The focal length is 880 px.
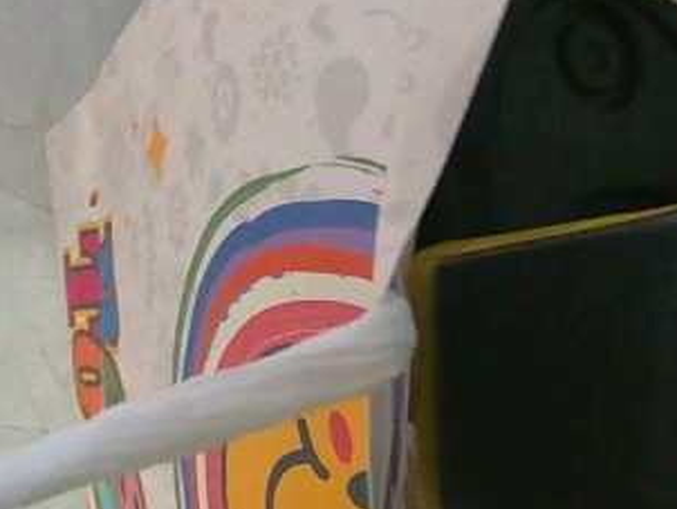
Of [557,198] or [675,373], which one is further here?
[557,198]

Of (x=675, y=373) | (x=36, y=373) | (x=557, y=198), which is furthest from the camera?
(x=36, y=373)

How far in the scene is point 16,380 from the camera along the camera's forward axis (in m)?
0.287

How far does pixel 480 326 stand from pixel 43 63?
10.08 inches

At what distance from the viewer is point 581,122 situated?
5.18 inches

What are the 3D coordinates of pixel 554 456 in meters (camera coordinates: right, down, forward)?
(0.019, 0.017, 0.074)

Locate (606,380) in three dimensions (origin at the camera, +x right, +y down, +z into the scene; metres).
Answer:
(0.021, 0.010, 0.067)

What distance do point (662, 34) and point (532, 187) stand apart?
0.042 metres

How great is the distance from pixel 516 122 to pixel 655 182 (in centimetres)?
2.7

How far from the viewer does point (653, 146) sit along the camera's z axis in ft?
0.450

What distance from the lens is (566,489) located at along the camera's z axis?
0.074m

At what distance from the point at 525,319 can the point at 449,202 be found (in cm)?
4.4

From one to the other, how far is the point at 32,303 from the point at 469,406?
23.5 cm

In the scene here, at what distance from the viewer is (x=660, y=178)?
13.7 cm

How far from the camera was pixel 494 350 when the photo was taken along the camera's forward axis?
80 mm

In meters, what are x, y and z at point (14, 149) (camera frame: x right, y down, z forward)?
(-0.106, -0.034, 0.293)

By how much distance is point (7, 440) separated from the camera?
11.15 inches

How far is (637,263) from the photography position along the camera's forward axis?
63mm

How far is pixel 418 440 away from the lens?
9.5 cm

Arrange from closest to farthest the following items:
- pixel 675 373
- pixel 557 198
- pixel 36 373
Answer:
pixel 675 373, pixel 557 198, pixel 36 373

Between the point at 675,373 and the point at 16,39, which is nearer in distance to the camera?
the point at 675,373
